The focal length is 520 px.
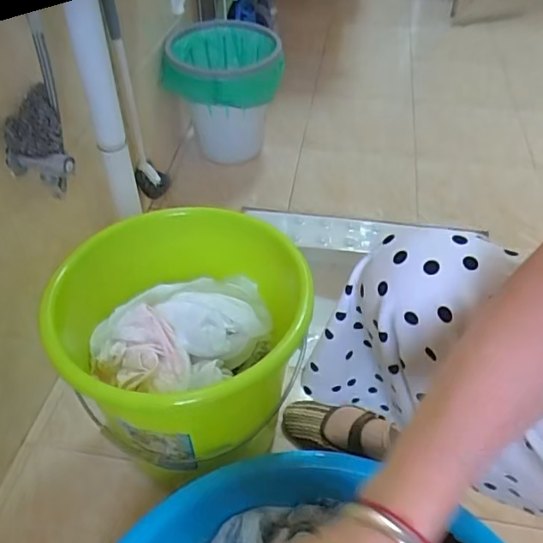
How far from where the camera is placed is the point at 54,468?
2.527 feet

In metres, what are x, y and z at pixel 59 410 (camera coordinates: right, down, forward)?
(-0.334, 0.219, 0.817)

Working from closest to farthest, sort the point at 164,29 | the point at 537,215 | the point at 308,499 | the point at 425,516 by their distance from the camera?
the point at 425,516 < the point at 308,499 < the point at 164,29 < the point at 537,215

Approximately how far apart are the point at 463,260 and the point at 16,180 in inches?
23.46

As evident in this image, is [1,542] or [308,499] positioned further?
[1,542]

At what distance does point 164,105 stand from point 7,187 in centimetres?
60.9

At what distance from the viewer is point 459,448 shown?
0.283 m

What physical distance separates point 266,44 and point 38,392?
0.864 meters

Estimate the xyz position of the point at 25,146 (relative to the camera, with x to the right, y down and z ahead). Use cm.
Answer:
(-31.4, -15.9, 66.2)

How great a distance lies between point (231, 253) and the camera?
0.734 metres

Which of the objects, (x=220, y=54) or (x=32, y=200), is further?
(x=220, y=54)

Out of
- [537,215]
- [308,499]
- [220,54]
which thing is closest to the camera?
[308,499]

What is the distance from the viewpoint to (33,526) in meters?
0.719

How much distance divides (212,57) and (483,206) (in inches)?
31.08

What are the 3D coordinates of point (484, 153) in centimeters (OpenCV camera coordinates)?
(53.8, -29.8, 131.3)

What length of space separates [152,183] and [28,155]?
1.446ft

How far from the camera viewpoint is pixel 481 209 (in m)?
1.371

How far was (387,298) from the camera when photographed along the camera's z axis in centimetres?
41.0

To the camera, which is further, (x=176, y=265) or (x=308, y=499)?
(x=176, y=265)

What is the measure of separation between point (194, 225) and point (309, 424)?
0.347 m

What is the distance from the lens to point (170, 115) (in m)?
1.297

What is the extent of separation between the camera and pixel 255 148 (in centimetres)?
125.8

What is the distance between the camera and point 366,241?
113.4 cm
